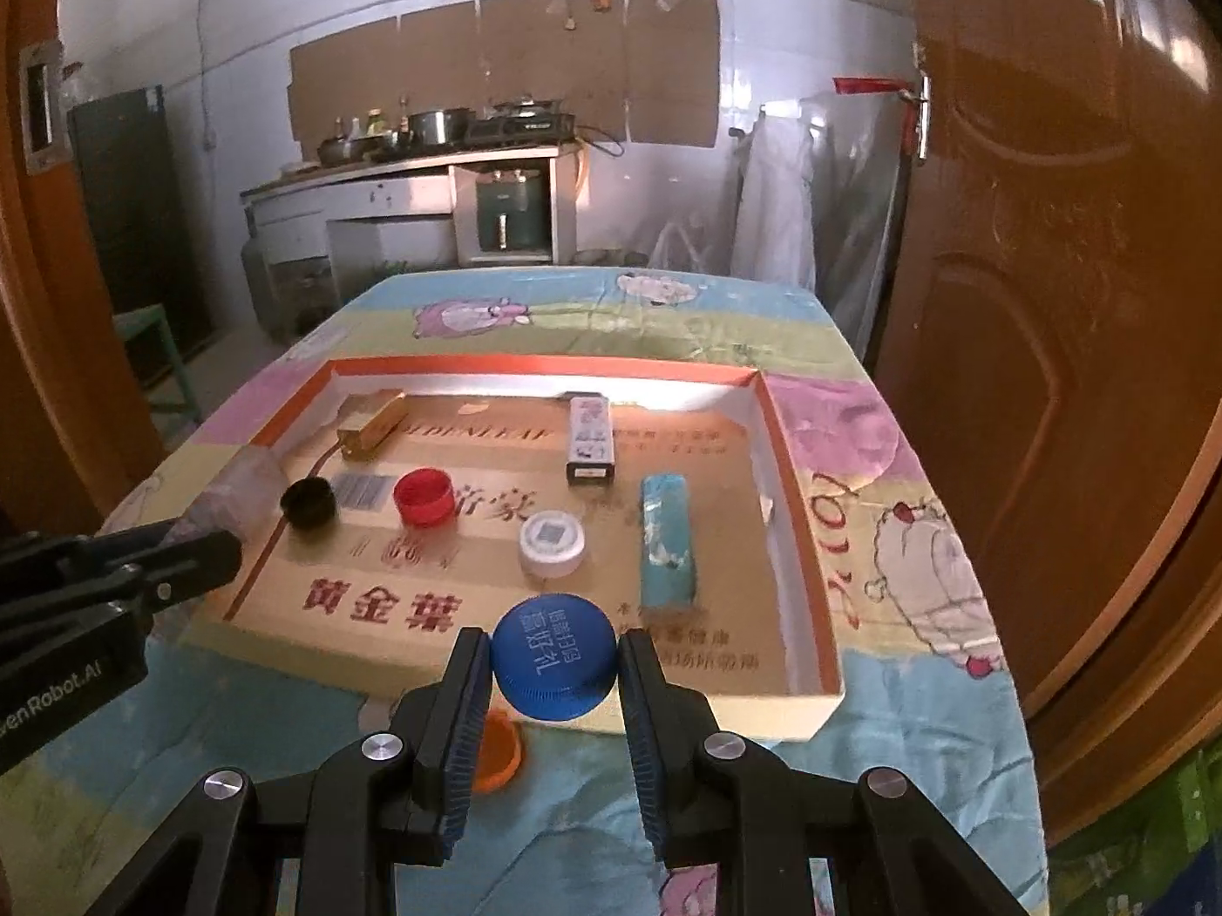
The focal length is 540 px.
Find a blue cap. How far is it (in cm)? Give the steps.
Pixel: (556, 645)
Opposite edges: (553, 593), (553, 721)
Size in the image = 721 - 593 = 128 px
Actual size ≈ 2.9 cm
Distance = focal length * actual size / size in the image = 540 * 2.9 / 128 = 12.2 cm
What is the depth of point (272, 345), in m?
2.151
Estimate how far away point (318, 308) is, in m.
1.875
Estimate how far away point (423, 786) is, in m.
0.073
